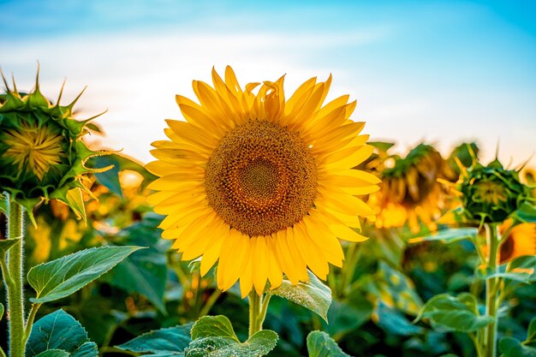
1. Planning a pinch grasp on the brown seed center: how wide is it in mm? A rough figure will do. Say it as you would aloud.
one hundred four millimetres
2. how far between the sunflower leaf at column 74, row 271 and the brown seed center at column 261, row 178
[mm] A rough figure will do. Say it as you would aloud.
two hundred millimetres
